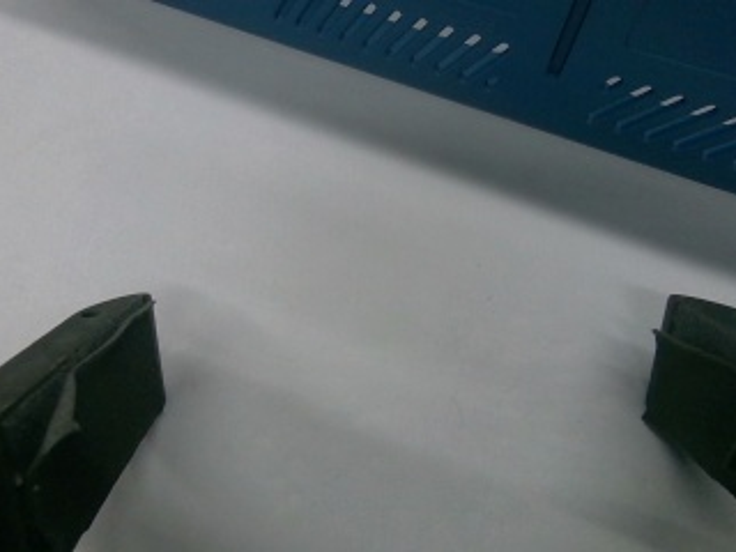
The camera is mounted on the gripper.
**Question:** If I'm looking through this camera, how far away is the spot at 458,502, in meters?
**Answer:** 0.090 m

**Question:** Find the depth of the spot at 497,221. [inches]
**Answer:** 4.5 in

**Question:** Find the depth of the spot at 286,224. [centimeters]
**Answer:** 11.4 cm

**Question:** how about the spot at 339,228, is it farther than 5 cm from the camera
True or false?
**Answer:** true

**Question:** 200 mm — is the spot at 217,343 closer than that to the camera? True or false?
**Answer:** true

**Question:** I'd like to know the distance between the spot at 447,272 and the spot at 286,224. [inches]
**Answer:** 1.5 in

